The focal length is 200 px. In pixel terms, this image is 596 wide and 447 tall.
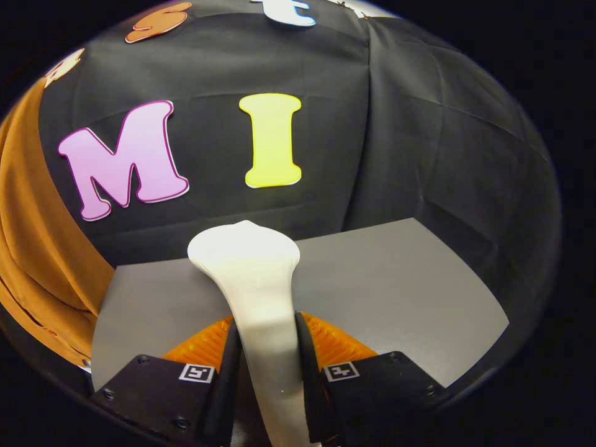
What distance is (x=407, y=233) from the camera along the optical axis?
0.926ft

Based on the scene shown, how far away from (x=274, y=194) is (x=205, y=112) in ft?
1.114

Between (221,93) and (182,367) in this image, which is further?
(221,93)

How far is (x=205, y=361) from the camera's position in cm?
7.1

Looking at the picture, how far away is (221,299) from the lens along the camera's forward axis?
18.3cm

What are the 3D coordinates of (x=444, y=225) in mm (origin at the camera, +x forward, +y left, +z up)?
(517, -466, -1)

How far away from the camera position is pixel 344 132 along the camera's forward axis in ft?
1.870

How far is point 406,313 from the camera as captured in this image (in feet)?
0.560

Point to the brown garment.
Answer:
(27, 249)

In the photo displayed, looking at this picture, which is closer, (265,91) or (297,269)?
(297,269)

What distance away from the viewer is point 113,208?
1.395 ft

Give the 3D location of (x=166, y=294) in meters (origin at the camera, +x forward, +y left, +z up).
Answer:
(0.176, 0.142, -0.089)

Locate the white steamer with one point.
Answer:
(256, 292)

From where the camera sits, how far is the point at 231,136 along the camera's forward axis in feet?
1.518

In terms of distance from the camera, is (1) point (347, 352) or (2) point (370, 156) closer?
(1) point (347, 352)

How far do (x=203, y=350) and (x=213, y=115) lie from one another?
0.533m

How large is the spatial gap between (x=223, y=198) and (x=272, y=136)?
0.811 ft

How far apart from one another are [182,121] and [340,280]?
1.699 ft

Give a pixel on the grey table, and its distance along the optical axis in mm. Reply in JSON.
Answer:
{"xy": [402, 280], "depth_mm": 207}

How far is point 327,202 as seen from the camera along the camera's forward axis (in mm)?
711
